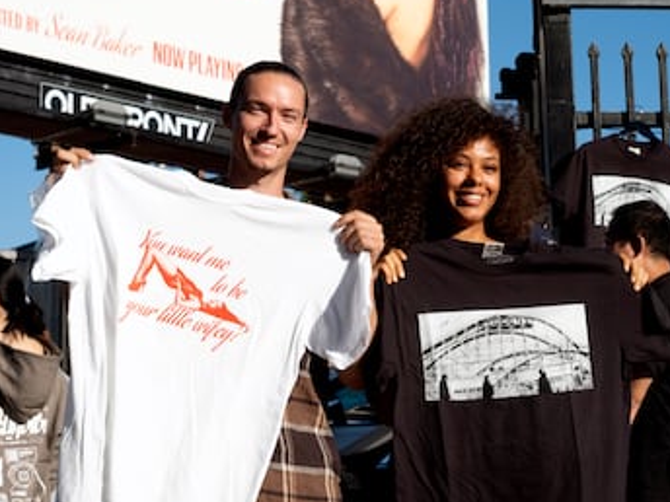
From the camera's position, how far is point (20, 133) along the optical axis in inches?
575

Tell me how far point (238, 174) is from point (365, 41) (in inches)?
565

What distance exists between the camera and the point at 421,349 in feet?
12.1

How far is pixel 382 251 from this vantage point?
3.84 meters

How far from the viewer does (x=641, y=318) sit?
12.8 ft

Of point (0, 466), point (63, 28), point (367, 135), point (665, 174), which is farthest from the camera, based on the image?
point (367, 135)

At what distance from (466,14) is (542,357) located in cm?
1662

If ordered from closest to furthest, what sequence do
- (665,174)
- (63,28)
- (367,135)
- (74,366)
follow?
(74,366), (665,174), (63,28), (367,135)

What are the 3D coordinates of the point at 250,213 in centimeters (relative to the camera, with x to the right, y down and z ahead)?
(-22, -10, 367)

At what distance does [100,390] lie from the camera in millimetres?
3500

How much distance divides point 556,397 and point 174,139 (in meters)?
11.6

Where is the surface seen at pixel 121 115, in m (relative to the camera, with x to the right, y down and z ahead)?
(-2.10, -1.33, 14.08)

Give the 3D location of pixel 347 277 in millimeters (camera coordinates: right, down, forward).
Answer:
(32, 66, 3629)

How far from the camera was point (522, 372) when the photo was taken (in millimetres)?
3661

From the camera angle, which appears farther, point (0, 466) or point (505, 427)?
point (0, 466)

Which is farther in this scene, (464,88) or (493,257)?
(464,88)

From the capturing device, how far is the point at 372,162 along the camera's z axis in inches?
167

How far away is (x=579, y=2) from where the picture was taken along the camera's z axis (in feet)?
27.2

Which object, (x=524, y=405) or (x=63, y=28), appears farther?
(x=63, y=28)

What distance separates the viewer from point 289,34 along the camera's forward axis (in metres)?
16.9

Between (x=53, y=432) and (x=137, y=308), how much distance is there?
7.81ft

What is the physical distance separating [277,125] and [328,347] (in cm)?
57

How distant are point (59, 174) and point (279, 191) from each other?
22.3 inches
